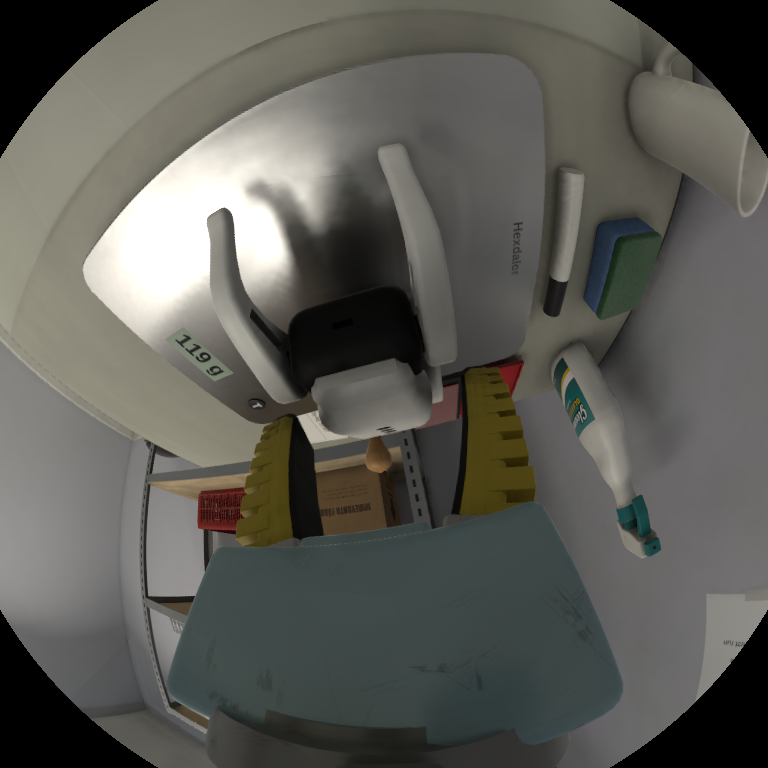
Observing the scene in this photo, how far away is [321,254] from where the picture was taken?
0.13 metres

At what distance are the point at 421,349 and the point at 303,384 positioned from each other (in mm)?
50

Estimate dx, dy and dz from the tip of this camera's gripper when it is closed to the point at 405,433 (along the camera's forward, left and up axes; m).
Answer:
(0.575, -0.059, -0.116)

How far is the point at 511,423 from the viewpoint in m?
0.08

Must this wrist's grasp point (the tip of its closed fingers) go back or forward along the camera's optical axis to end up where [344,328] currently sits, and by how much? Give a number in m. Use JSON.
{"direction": "back", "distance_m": 0.040}

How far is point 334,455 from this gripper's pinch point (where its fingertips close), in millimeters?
629

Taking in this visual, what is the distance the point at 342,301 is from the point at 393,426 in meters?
0.07

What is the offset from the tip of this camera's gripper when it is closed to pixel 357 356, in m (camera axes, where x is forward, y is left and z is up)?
(-0.040, 0.009, 0.028)

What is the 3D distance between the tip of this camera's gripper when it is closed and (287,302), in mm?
90

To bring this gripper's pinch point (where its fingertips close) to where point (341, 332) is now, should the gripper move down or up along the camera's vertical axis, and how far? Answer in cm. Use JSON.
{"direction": "up", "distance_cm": 3.7}

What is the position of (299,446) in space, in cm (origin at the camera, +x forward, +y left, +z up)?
(12.0, 4.0, -2.9)

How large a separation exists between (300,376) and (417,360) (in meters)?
0.05

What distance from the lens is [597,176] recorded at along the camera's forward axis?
0.355ft

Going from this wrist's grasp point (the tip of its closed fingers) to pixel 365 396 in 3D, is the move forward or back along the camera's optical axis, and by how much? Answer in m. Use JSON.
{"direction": "back", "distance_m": 0.034}

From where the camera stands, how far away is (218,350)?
0.17 meters

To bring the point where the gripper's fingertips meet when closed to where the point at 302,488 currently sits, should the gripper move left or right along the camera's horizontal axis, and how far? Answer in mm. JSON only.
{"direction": "left", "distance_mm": 31}

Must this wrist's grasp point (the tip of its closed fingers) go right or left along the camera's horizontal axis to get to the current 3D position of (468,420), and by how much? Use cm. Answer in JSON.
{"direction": "right", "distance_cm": 3.2}

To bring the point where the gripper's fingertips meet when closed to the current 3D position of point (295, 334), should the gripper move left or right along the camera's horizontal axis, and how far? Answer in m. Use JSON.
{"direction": "left", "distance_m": 0.035}

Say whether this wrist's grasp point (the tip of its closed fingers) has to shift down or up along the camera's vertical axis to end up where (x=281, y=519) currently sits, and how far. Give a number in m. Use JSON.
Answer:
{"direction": "down", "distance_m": 0.024}

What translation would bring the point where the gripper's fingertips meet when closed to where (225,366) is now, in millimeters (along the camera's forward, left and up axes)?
(48, 124, 31)
